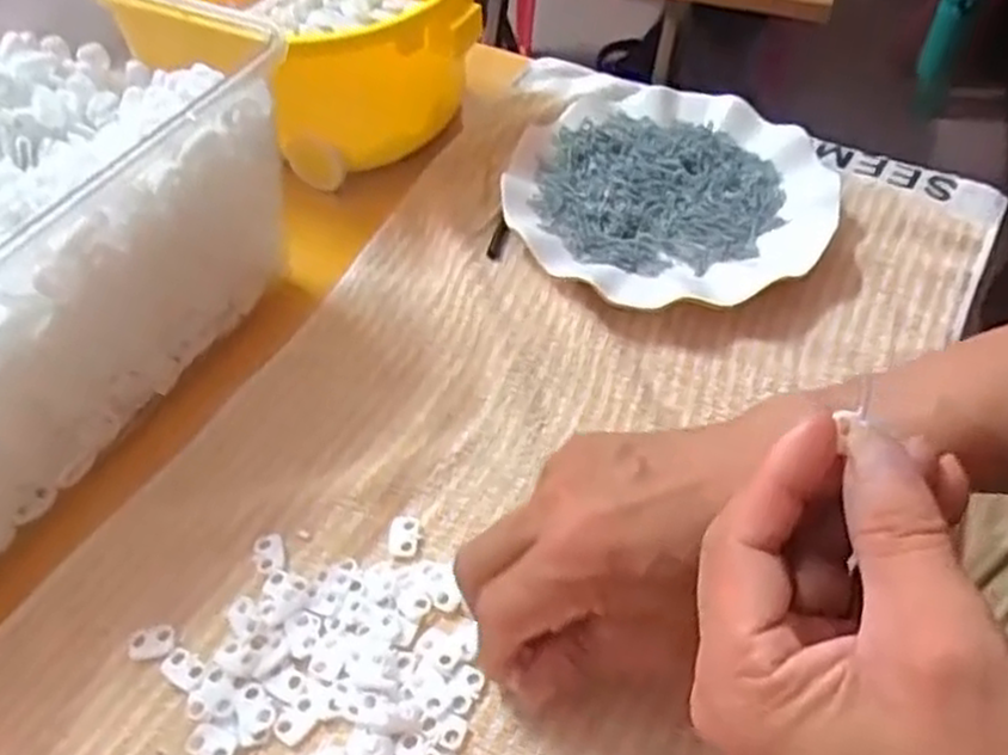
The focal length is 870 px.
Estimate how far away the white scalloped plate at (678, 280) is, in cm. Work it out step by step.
Edges: (499, 197), (841, 197)
Physical size: about 20.2 cm
Size in the image = 841 - 499 = 342 px
Depth = focal length * physical size / size in the image = 870 * 20.2 / 342 = 51.4 cm
